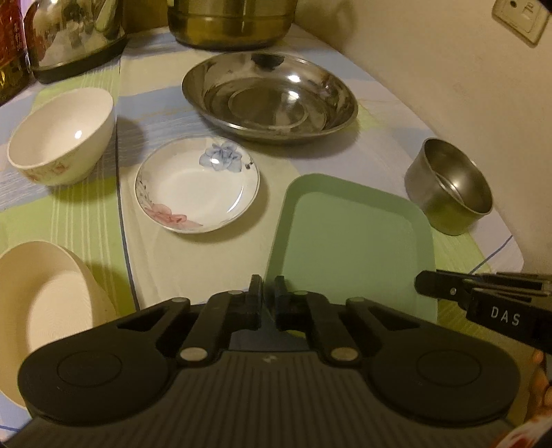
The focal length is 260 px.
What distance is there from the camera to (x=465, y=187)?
0.270m

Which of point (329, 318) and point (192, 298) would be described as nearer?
point (329, 318)

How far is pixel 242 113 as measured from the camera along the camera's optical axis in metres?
0.287

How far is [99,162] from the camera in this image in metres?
0.228

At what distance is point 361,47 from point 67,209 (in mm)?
598

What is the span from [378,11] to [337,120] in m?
0.349

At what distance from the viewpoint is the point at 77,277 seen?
16.3cm

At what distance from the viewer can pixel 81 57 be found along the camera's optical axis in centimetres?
30.2

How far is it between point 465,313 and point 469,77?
35.0 centimetres

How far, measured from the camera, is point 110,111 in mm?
191

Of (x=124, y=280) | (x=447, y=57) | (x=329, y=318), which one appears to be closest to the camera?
(x=329, y=318)

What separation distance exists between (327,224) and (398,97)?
14.91 inches

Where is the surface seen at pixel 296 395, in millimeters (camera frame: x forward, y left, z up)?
(46, -6, -38)

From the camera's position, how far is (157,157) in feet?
0.704

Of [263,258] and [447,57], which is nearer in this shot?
[263,258]

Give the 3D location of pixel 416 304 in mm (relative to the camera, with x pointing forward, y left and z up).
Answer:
(177, -120, -69)

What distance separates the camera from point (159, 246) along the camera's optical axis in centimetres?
19.1

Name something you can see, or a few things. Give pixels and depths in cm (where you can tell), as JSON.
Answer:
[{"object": "floral saucer", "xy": [196, 184], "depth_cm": 22.7}, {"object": "cream bowl", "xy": [45, 303]}, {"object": "white bowl", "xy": [62, 136], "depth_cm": 20.6}, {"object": "green tray", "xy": [355, 238], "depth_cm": 20.7}, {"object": "wide steel dish", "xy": [269, 97], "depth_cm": 31.5}]
